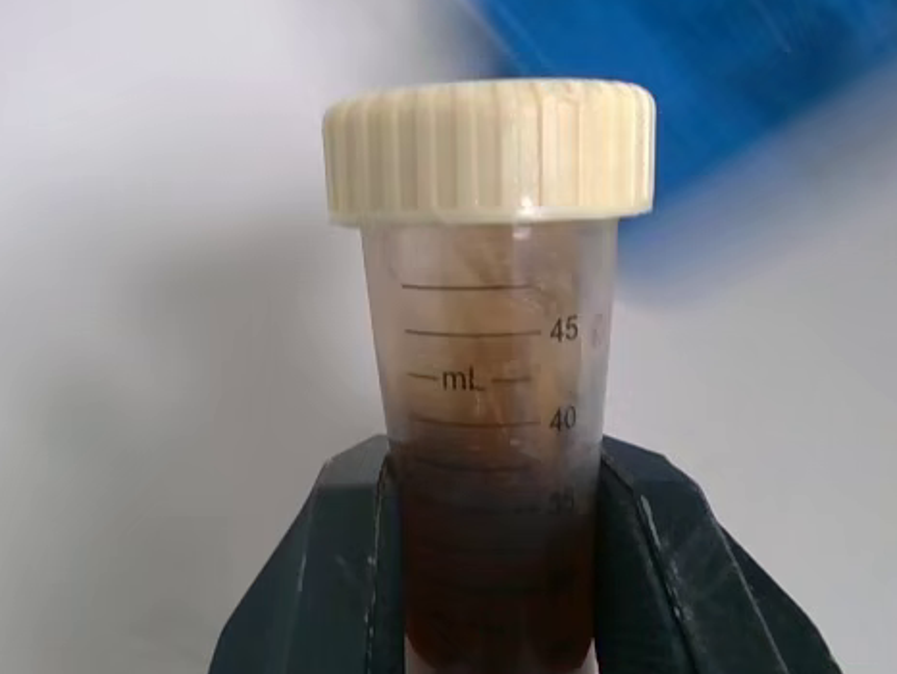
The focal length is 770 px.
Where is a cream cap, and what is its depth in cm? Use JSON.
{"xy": [491, 151], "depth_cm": 6.7}
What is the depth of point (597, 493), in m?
0.083
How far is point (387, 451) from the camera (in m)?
0.088
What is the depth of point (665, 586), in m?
0.066
